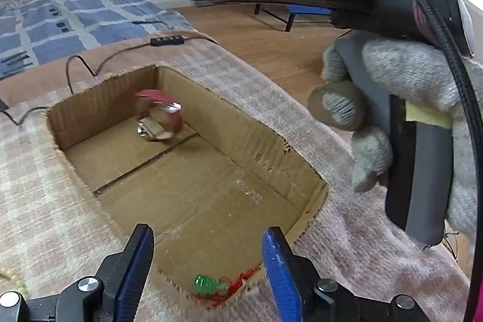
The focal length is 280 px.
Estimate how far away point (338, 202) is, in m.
0.305
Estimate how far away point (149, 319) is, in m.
0.195
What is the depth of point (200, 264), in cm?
22.8
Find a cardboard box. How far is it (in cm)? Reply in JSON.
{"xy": [226, 179], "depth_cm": 29.8}
